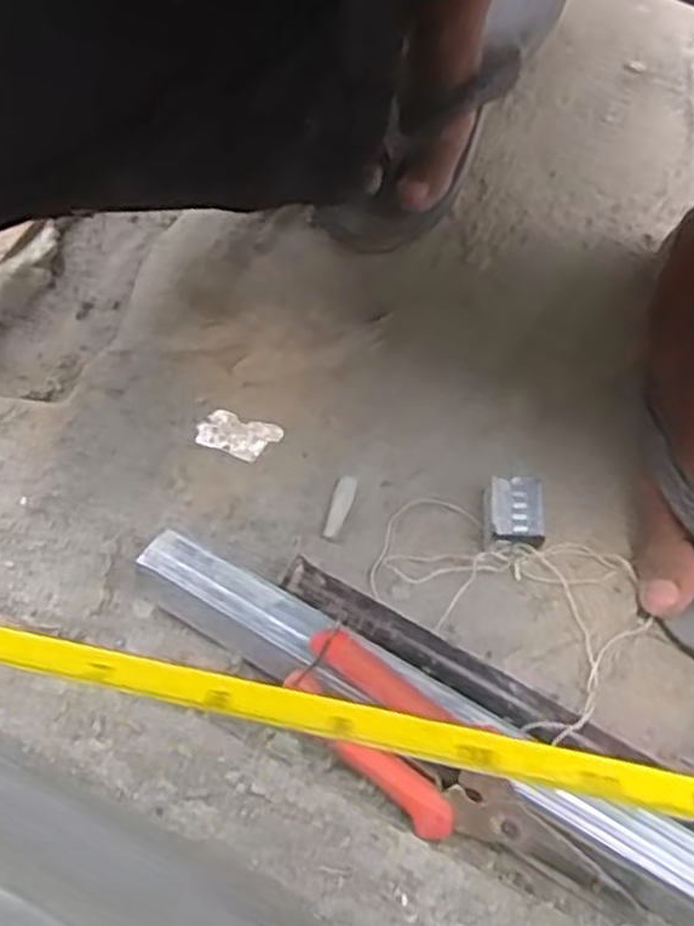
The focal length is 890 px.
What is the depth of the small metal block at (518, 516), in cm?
47.2
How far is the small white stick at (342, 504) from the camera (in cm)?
48.3
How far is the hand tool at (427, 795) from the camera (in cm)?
39.0
